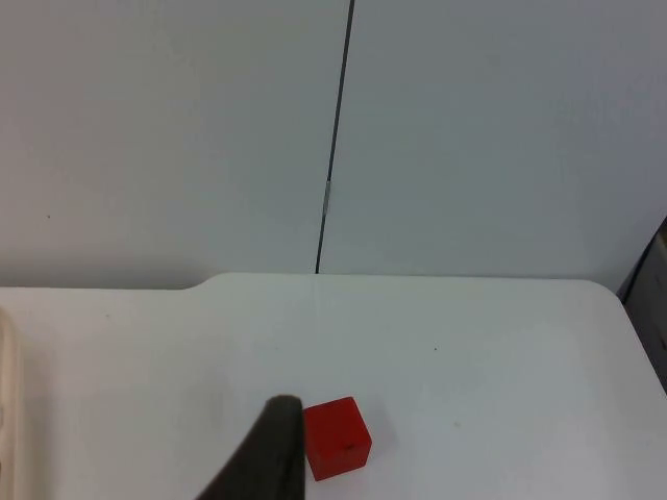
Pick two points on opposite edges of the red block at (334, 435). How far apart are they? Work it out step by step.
True size ≈ 6.4 cm
Edge pixels: (324, 403), (346, 471)
Size in the image = √((346 - 324)² + (471 - 403)²) = 71 px
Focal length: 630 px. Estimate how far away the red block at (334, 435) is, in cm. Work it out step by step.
Depth = focal length × true size / size in the image = 630 × 6.4 / 71 = 56.8 cm
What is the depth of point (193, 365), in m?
0.658
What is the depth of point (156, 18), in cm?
51.8
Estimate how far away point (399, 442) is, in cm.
62.0
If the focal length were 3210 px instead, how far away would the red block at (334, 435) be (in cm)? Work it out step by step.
Depth = focal length × true size / size in the image = 3210 × 6.4 / 71 = 289.4 cm
